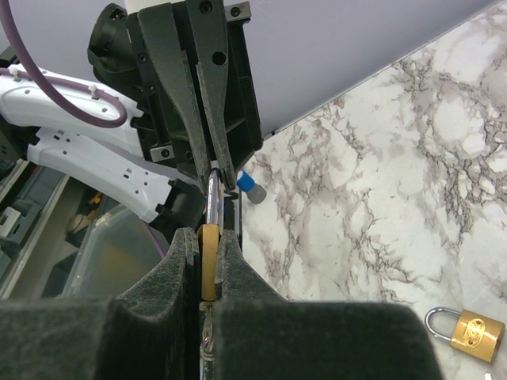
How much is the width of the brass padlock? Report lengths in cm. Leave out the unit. 3.5
